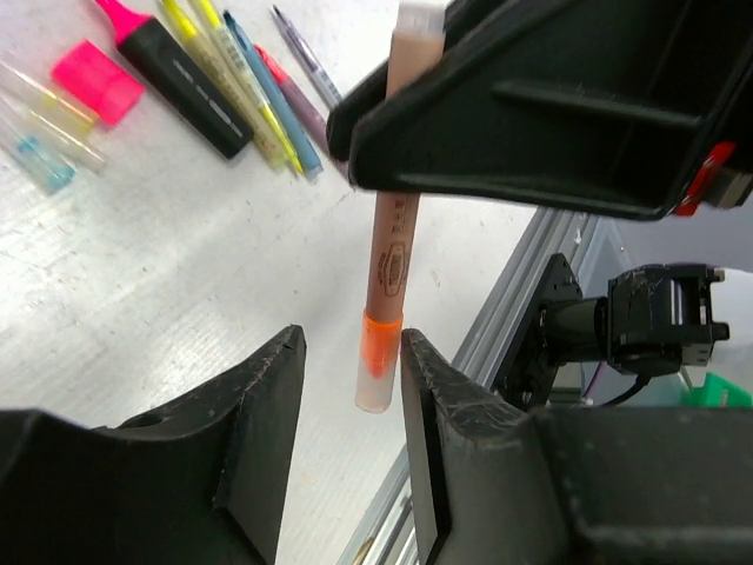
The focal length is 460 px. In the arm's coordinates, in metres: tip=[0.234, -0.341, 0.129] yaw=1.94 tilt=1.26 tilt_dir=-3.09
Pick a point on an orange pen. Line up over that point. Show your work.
Orange pen: at (397, 252)
Where the gripper would land: (351, 338)
Error right in the image ≈ -0.015 m (measured in the arm's xy plane; from this camera angle, the point appears right of the landing spot)
Error up in the image ≈ 0.017 m
Image right, in the arm's axes = (cos(yaw), sin(yaw)) = (cos(1.94), sin(1.94)) = (-0.361, 0.933)
Image up, in the arm's axes = (-sin(yaw), cos(yaw)) = (-0.933, -0.361)
Move = error right * image right + error up * image up = -0.015 * (-0.361, 0.933) + 0.017 * (-0.933, -0.361) = (-0.010, -0.020) m
Target = tip + move = (0.234, -0.341) + (-0.010, -0.020) = (0.224, -0.361) m
Distance to move = sqrt((-0.010)^2 + (-0.020)^2) = 0.022 m
Lined up before the move (within 0.02 m)? 0.022 >= 0.02, so no
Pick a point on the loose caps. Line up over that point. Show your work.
Loose caps: at (47, 124)
Where the gripper would land: (351, 338)
Error right in the image ≈ -0.080 m
Error up in the image ≈ 0.098 m
Image right, in the arm's axes = (cos(yaw), sin(yaw)) = (cos(1.94), sin(1.94)) = (-0.361, 0.933)
Image up, in the arm's axes = (-sin(yaw), cos(yaw)) = (-0.933, -0.361)
Move = error right * image right + error up * image up = -0.080 * (-0.361, 0.933) + 0.098 * (-0.933, -0.361) = (-0.063, -0.110) m
Target = tip + move = (0.234, -0.341) + (-0.063, -0.110) = (0.171, -0.451) m
Distance to move = sqrt((-0.063)^2 + (-0.110)^2) = 0.127 m
Lined up before the move (within 0.02 m)? 0.127 >= 0.02, so no
